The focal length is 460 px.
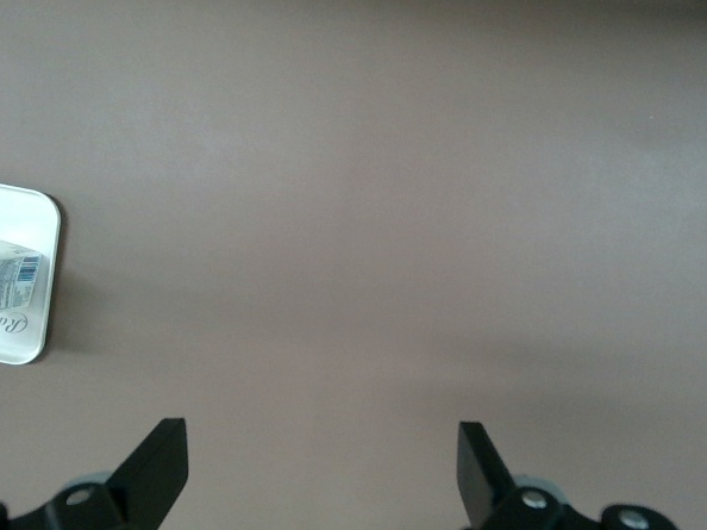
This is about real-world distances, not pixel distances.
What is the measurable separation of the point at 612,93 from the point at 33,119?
700 millimetres

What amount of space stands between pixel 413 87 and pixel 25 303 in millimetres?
547

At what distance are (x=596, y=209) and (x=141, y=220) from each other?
56.1 centimetres

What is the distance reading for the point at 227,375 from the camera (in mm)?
589

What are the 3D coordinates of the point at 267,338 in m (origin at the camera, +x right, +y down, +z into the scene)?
(-0.109, 0.093, 0.583)

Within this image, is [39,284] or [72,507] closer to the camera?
[72,507]

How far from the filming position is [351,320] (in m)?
0.578

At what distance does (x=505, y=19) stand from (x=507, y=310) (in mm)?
348

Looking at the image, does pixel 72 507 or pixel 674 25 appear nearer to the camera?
pixel 72 507

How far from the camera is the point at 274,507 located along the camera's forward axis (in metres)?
0.607

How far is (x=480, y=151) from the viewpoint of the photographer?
0.554 m

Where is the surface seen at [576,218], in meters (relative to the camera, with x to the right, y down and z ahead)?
(0.274, -0.057, 0.560)

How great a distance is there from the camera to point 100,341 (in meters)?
0.587

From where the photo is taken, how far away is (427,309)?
1.886ft

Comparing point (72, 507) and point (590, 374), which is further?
point (590, 374)

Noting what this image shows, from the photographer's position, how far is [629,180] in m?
0.554

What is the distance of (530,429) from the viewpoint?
58.9cm

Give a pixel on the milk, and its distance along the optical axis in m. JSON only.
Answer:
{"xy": [4, 292], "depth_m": 0.537}
